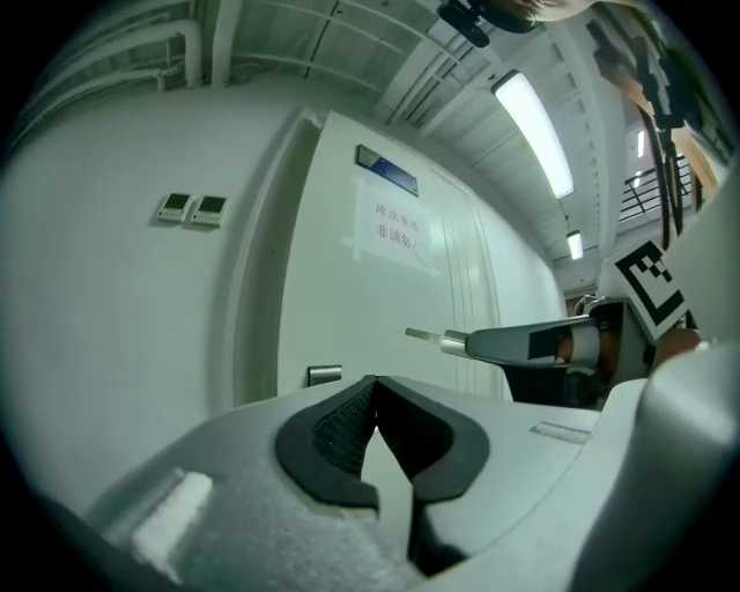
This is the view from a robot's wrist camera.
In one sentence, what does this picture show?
A fisheye view from a gripper with black fingers shows a pale door bearing a paper sign with Chinese writing, two small wall-mounted panels to its left, and a handheld tool with a metal tip on the right, beneath a ceiling with pipes and strip lights.
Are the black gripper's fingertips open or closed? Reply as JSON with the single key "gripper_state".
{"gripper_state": "closed"}
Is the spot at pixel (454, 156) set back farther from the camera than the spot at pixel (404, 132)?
Yes
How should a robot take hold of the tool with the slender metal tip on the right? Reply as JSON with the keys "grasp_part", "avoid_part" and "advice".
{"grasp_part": "the thick grey handle", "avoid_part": "the slender metal tip", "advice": "Wait until the person holding it is ready to let go, then grip the handle firmly and keep the tip pointed away from people."}
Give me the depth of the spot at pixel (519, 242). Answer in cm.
About 138.0 cm
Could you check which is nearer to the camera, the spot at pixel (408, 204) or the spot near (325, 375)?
The spot near (325, 375)
